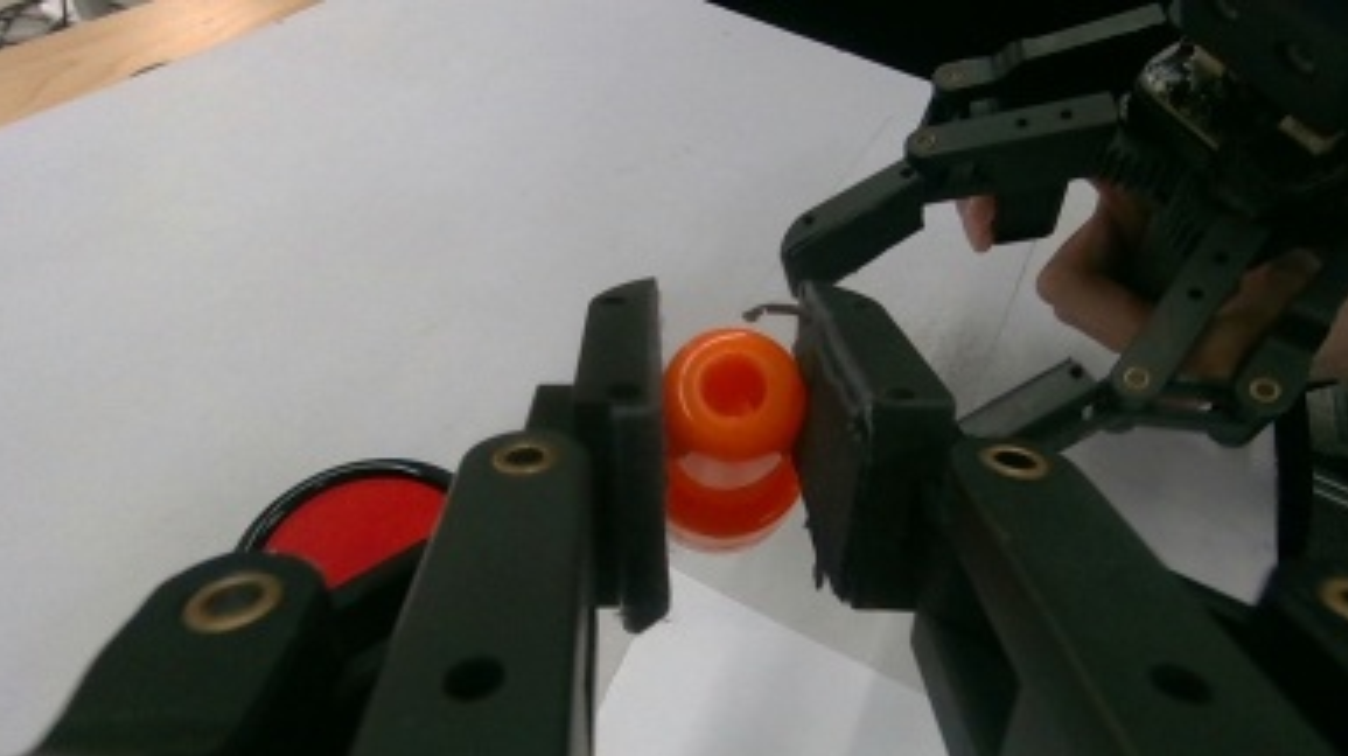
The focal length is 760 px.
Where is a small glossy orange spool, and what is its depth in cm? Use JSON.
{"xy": [733, 386], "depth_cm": 11.0}
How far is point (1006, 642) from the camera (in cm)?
6.5
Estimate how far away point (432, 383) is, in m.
0.251
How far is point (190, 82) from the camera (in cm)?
34.3
